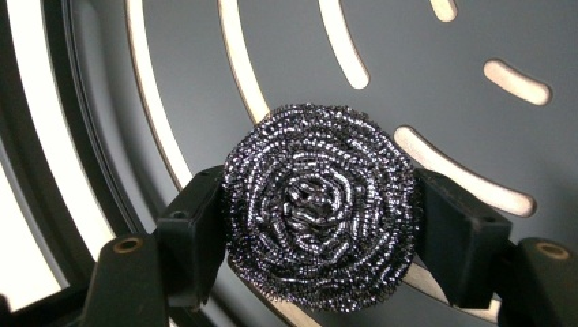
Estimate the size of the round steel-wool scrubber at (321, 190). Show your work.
Real size: about 5.3 cm
Endpoints: (313, 308), (328, 106)
Size in the image = sqrt((328 - 313)^2 + (308 - 106)^2) = 203 px
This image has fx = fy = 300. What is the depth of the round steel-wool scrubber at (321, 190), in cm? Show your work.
Depth = focal length * real size / size in the image = 300 * 5.3 / 203 = 7.8 cm
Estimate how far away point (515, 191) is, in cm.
11.0
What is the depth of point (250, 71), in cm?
12.0
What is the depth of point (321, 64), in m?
0.117
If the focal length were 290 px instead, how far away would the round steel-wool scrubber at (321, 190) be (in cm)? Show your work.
Depth = focal length * real size / size in the image = 290 * 5.3 / 203 = 7.6 cm
